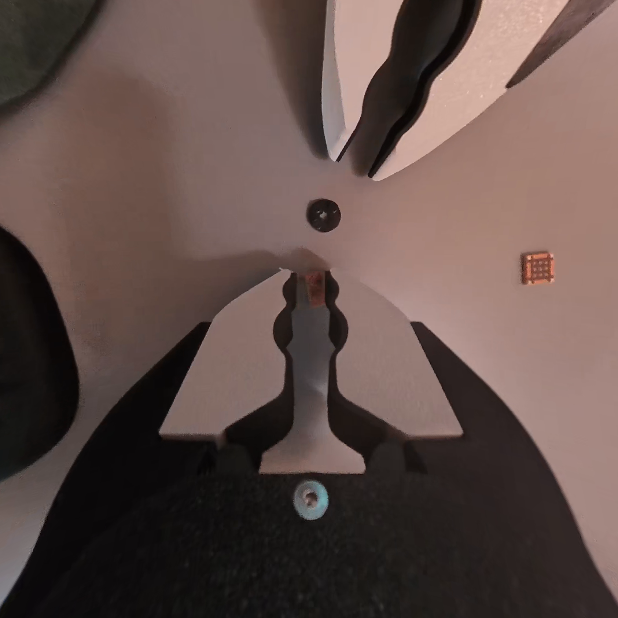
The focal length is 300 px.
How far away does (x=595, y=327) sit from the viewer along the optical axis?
169 millimetres

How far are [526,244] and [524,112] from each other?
68 millimetres

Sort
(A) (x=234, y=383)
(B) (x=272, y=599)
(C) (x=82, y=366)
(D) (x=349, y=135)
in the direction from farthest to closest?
(C) (x=82, y=366) → (D) (x=349, y=135) → (A) (x=234, y=383) → (B) (x=272, y=599)

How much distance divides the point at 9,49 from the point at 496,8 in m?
0.167

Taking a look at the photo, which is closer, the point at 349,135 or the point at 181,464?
the point at 181,464

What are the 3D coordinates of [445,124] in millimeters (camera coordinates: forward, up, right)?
(109, 72, 52)

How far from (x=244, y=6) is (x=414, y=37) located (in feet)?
0.272

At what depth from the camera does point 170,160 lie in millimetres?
137

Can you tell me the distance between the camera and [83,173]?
0.134 m

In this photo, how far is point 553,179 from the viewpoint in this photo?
6.07 inches

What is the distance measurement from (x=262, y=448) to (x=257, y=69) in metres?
0.161

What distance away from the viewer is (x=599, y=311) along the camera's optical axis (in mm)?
168

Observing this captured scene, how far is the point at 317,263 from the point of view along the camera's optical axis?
150mm

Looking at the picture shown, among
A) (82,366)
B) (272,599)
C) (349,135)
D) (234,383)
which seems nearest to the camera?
(272,599)

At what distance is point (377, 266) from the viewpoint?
6.03 inches

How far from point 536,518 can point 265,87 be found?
0.575 ft

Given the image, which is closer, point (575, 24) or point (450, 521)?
point (450, 521)

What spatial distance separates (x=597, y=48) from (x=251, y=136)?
0.187 meters

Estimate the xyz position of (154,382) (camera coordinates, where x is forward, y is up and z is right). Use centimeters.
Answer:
(7.6, -1.8, -3.9)

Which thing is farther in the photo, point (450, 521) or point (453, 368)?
point (453, 368)

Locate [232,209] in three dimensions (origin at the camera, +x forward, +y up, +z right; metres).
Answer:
(0.143, 0.050, -0.038)

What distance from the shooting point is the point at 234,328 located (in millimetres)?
93

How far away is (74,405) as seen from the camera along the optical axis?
0.147m
